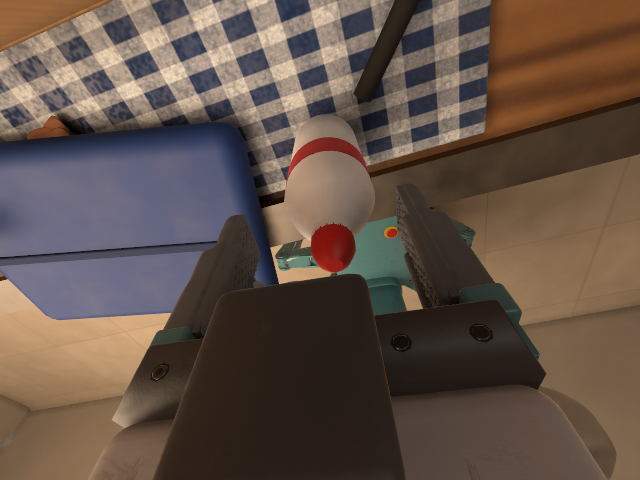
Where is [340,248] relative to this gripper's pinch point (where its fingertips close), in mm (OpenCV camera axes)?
(8, 14, -30)

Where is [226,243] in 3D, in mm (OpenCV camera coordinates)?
(-44, 2, 133)

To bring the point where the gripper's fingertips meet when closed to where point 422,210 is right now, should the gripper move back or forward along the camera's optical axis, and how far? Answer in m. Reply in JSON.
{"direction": "back", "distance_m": 0.036}

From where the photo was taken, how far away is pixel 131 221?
0.869 feet

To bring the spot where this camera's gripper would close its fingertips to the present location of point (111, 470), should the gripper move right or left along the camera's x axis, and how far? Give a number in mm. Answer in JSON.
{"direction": "left", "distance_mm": 43}

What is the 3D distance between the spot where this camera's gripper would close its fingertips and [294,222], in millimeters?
18

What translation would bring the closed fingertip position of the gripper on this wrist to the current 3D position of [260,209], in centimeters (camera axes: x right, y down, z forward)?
(-6.1, -2.0, 12.3)

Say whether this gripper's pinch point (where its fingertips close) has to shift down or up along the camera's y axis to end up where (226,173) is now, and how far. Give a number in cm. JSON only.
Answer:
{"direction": "up", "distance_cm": 4.6}

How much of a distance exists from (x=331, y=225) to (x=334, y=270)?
0.022 meters

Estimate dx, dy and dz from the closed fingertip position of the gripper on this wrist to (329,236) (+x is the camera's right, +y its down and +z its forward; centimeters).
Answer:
(0.3, 0.9, -2.8)

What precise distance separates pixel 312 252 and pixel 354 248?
0.066 feet

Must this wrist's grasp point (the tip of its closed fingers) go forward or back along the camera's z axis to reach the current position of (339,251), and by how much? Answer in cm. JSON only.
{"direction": "back", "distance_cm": 3.1}

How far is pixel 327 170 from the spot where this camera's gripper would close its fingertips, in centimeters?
2.8

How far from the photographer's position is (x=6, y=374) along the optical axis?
192.8cm

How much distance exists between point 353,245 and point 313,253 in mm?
19

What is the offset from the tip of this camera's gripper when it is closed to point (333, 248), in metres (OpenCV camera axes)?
(0.005, 0.014, -0.031)

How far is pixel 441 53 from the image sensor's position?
0.215 meters

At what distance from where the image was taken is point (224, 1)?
19.5 cm

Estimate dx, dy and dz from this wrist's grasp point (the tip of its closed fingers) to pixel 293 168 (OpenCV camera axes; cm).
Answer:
(-1.8, -3.4, 1.7)

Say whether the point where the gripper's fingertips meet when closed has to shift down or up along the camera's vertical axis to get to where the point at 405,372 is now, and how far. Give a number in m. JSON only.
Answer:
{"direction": "down", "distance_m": 0.039}
